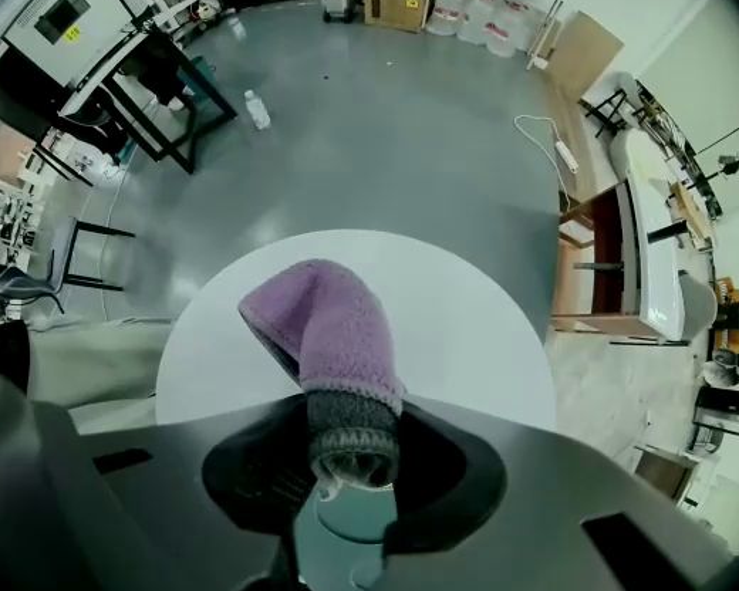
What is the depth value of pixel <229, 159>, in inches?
It's about 37.6 inches away.
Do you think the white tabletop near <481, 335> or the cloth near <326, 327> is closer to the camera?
It's the cloth.
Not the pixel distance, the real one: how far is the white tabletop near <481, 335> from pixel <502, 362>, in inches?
I'd say 1.6 inches.
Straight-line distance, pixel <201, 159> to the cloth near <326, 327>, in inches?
Looks like 61.5 inches.
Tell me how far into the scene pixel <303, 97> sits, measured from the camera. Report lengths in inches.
About 39.9 inches.
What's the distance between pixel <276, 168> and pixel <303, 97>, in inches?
approx 23.3 inches
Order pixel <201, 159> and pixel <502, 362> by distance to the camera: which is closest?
Pixel <502, 362> is the nearer one.
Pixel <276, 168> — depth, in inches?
Approximately 37.3 inches.
